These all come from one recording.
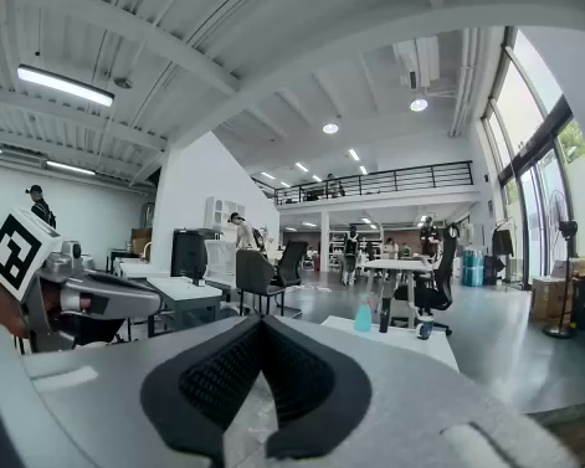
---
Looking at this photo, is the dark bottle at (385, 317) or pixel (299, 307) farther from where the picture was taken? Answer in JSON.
{"value": "pixel (299, 307)"}

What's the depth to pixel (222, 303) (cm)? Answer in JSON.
{"value_cm": 206}

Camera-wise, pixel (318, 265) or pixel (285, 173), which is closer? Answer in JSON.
{"value": "pixel (318, 265)"}

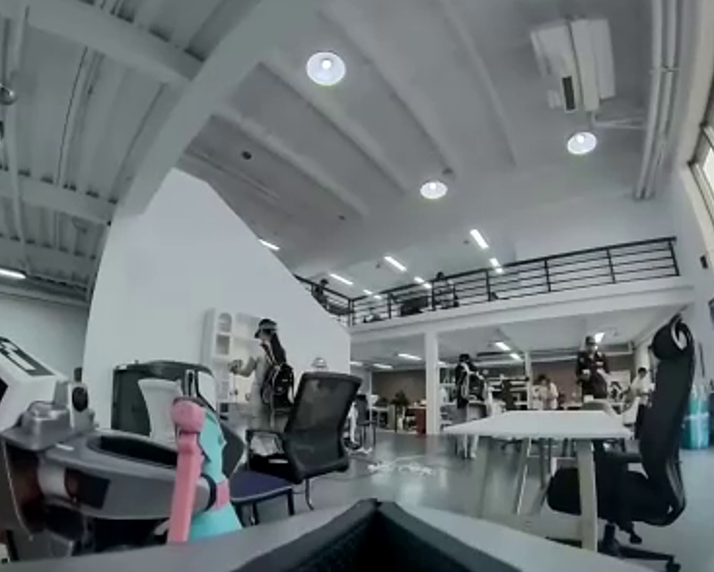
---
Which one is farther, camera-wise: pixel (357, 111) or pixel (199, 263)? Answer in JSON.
{"value": "pixel (357, 111)"}

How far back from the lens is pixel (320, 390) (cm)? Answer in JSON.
{"value_cm": 146}

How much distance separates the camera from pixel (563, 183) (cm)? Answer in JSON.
{"value_cm": 529}

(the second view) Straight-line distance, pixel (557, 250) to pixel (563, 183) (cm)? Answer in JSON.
{"value_cm": 142}

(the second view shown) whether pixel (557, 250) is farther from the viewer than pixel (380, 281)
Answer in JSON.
{"value": false}

